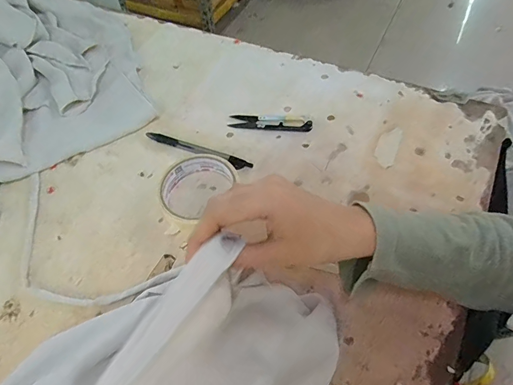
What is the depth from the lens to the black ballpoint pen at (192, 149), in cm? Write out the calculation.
Opposite edges: (148, 132), (251, 168)
Actual size parallel to the image plane ≈ 13.2 cm
Size in the image = √((251 - 148)² + (168 - 132)²) = 109 px
Focal length ≈ 370 px
Distance from the camera = focal length × actual size / size in the image = 370 × 13.2 / 109 = 44.8 cm
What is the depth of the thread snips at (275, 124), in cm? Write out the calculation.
Opposite edges: (228, 124), (312, 128)
Actual size parallel to the image plane ≈ 10.5 cm
Size in the image = √((312 - 228)² + (128 - 124)²) = 84 px
Distance from the camera = focal length × actual size / size in the image = 370 × 10.5 / 84 = 46.2 cm
